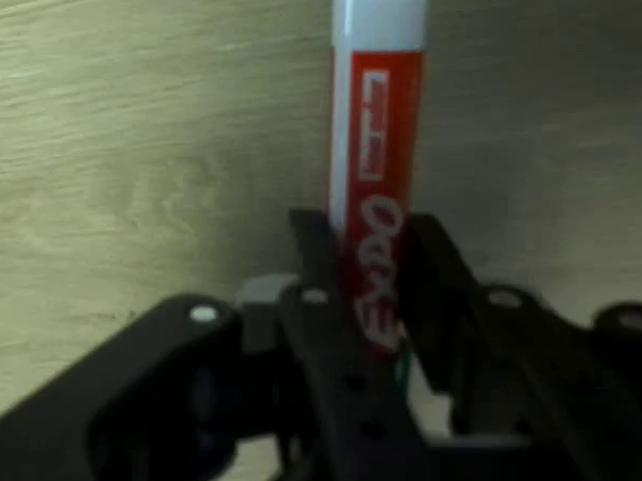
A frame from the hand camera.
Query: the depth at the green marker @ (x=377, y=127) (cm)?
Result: About 15.3 cm
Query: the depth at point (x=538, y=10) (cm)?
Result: About 24.4 cm
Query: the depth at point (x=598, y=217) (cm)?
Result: About 28.7 cm
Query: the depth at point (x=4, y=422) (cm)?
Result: About 9.3 cm
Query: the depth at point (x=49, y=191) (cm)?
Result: About 27.2 cm
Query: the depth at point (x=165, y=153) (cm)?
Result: About 26.5 cm
